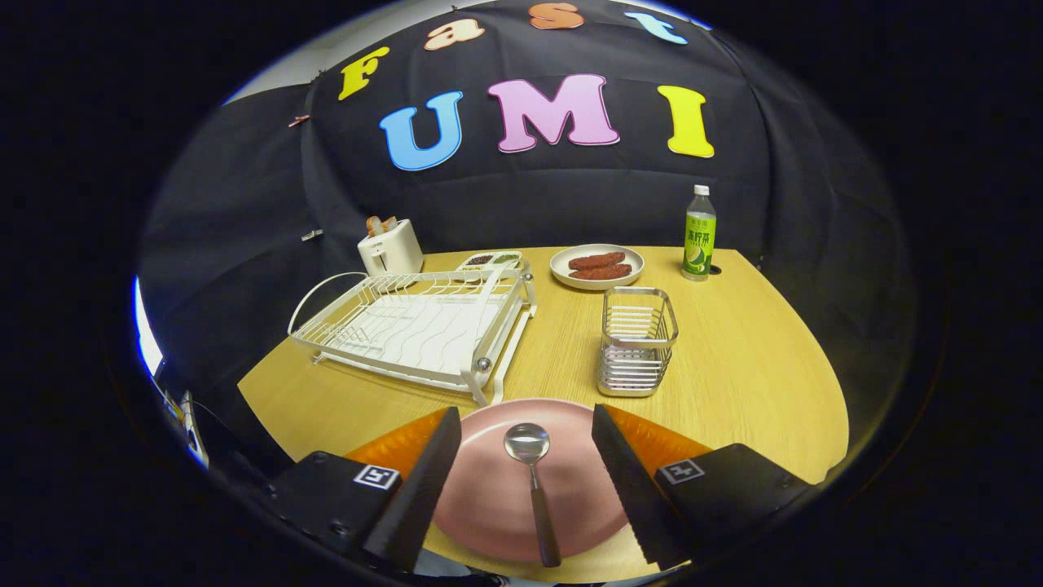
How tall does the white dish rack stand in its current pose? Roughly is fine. 13 centimetres
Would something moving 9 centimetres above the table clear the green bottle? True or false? False
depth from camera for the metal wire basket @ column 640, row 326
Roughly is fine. 35 centimetres
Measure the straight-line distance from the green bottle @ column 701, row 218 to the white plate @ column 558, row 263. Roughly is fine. 32 centimetres
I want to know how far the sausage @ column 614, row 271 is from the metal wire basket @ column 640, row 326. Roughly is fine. 19 centimetres
